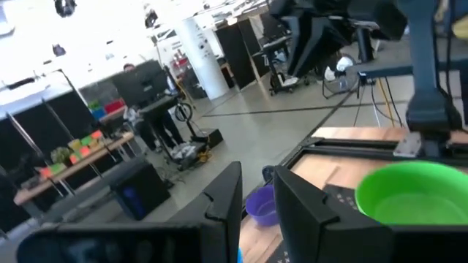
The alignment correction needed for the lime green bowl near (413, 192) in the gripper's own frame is 22.4 centimetres right and 12.4 centimetres down.
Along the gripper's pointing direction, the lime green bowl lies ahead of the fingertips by 16.9 centimetres.
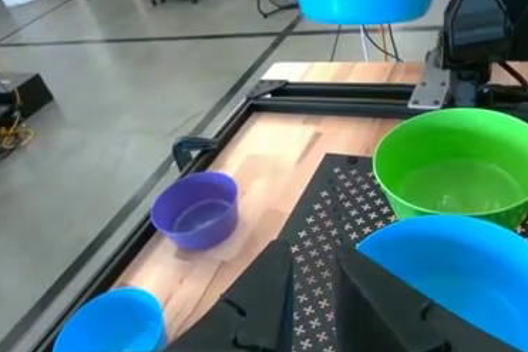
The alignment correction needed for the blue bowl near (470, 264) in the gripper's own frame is 11.2 centimetres right and 9.0 centimetres down.
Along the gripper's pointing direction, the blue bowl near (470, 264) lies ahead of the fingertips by 15.4 centimetres.
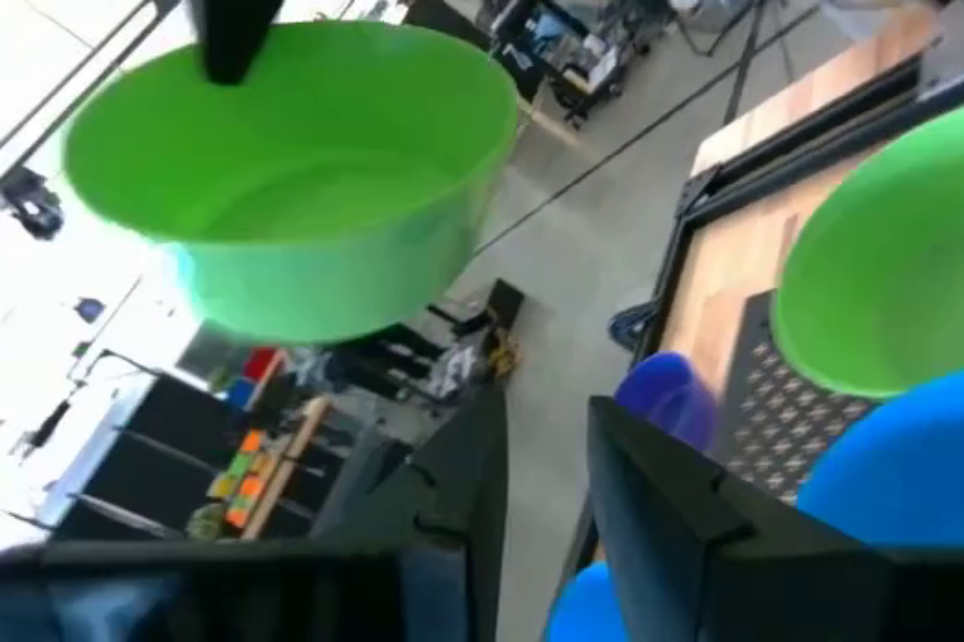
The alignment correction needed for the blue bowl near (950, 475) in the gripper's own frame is 12.4 centimetres right and 4.8 centimetres down.
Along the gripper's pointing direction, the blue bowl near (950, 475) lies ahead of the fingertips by 5.1 centimetres.
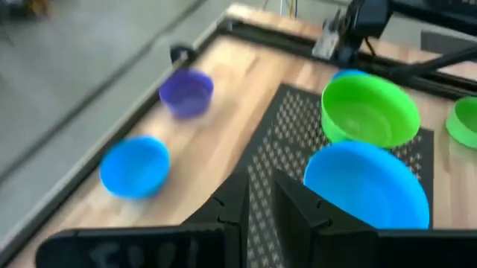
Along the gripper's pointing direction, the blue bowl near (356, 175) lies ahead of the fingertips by 15.3 centimetres.
